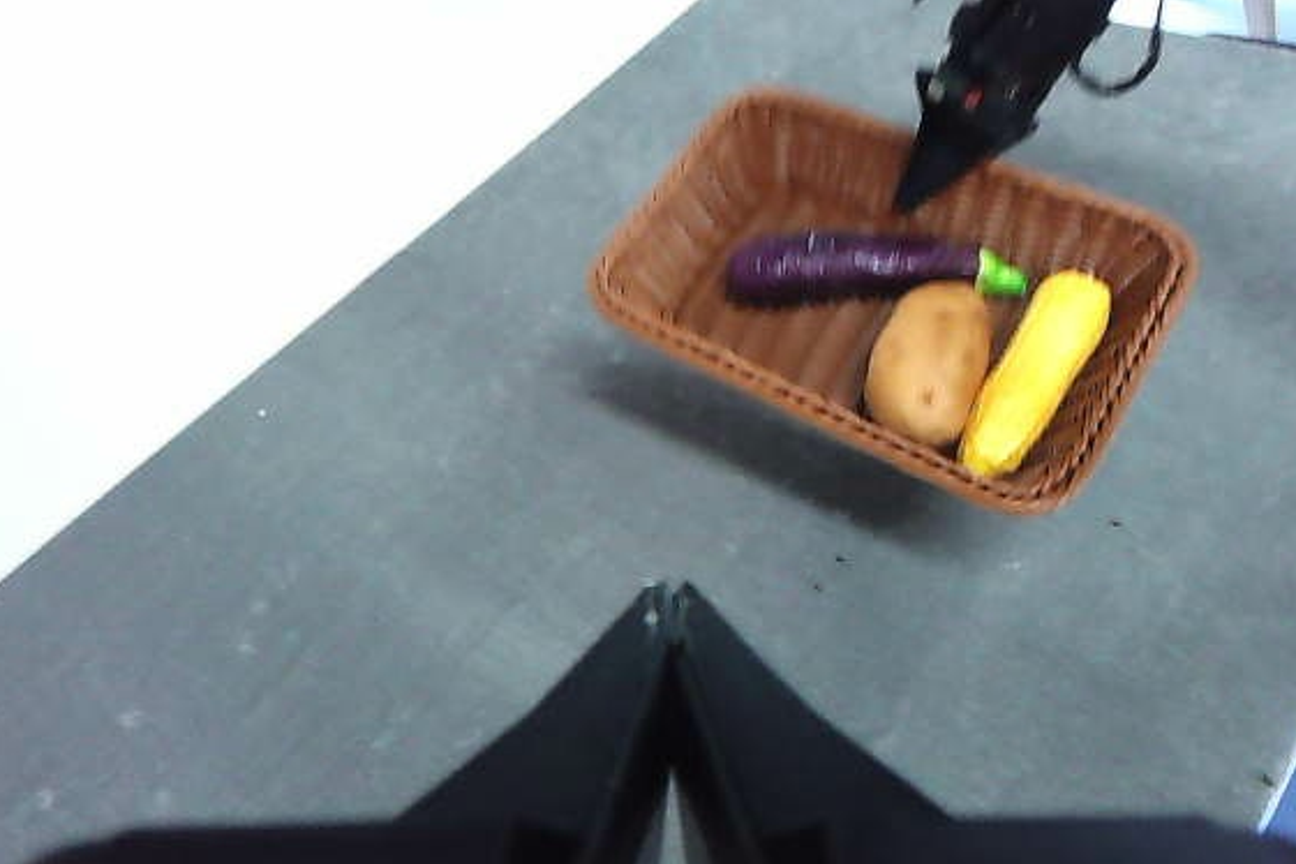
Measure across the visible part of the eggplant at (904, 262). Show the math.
Real size ≈ 17.2 cm
Edge pixels: (728, 270), (1002, 259)
Apparent size = √((1002 − 728)² + (270 − 259)²) = 274 px
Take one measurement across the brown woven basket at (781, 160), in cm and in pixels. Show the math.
Real size ≈ 31.0 cm
Edge pixels: (673, 164), (1134, 394)
Apparent size = √((1134 − 673)² + (394 − 164)²) = 515 px
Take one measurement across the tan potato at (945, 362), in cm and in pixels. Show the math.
Real size ≈ 6.4 cm
Edge pixels: (878, 335), (983, 378)
Apparent size = √((983 − 878)² + (378 − 335)²) = 113 px
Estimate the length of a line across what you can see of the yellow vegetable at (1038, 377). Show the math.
Real size ≈ 3.6 cm
Edge pixels: (1003, 358), (1064, 391)
Apparent size = √((1064 − 1003)² + (391 − 358)²) = 69 px
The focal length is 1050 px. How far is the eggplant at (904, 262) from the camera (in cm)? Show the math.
Distance from the camera = focal length × real size / apparent size = 1050 × 17.2 / 274 = 65.9 cm
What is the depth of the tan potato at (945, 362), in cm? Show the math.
Distance from the camera = focal length × real size / apparent size = 1050 × 6.4 / 113 = 59.5 cm
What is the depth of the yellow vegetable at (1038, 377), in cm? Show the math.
Distance from the camera = focal length × real size / apparent size = 1050 × 3.6 / 69 = 54.8 cm
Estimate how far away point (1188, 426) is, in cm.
66.8
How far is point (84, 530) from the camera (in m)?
0.798
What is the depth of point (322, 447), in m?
0.808
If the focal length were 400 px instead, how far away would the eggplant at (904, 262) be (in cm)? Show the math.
Distance from the camera = focal length × real size / apparent size = 400 × 17.2 / 274 = 25.1 cm
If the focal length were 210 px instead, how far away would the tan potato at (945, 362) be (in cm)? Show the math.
Distance from the camera = focal length × real size / apparent size = 210 × 6.4 / 113 = 11.9 cm
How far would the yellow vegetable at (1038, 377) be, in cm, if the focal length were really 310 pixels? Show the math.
Distance from the camera = focal length × real size / apparent size = 310 × 3.6 / 69 = 16.2 cm
